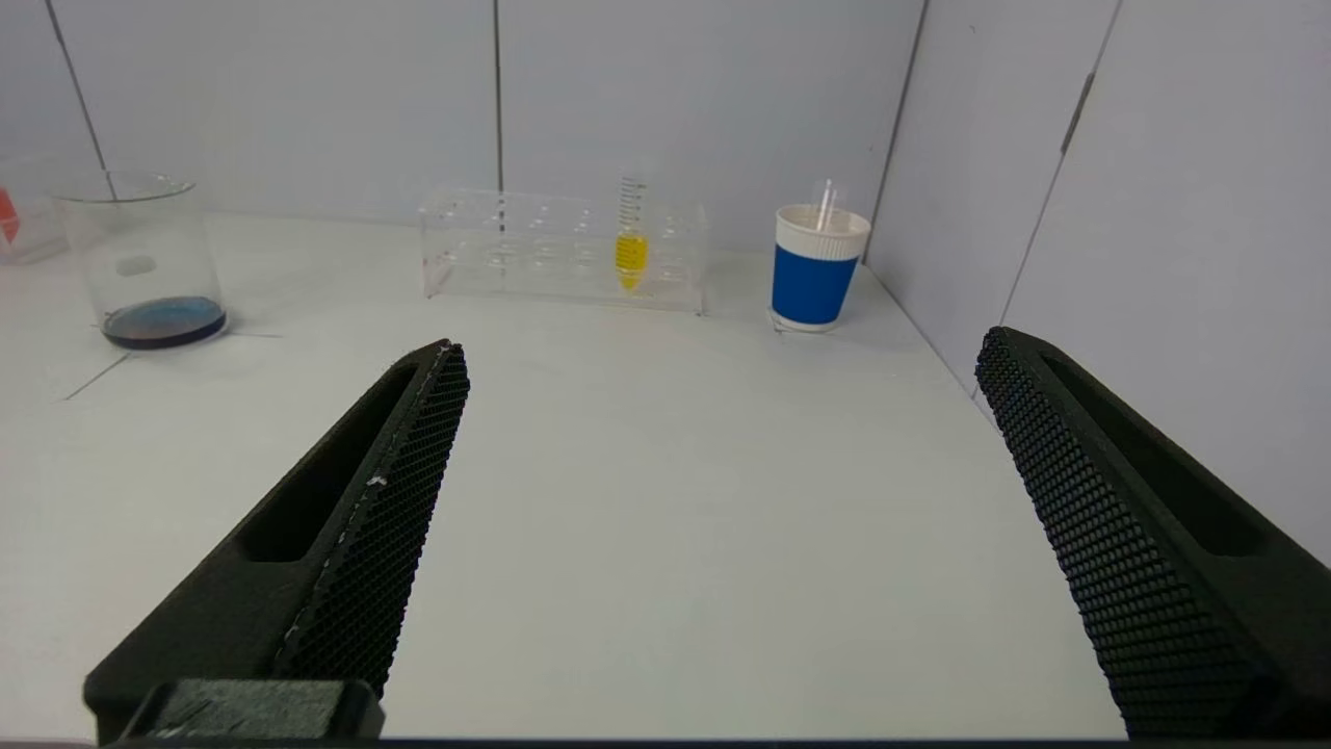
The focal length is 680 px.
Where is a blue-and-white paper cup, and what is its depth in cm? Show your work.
Location: (815, 253)
Endpoints: (774, 262), (851, 276)
Size in pixels = √((851 - 774)² + (276 - 262)²) = 78 px
Physical size ≈ 6.2 cm
Distance from the camera = focal length × physical size / size in pixels = 680 × 6.2 / 78 = 54.1 cm
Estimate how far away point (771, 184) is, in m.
0.709
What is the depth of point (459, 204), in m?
0.560
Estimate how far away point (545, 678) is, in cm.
26.7
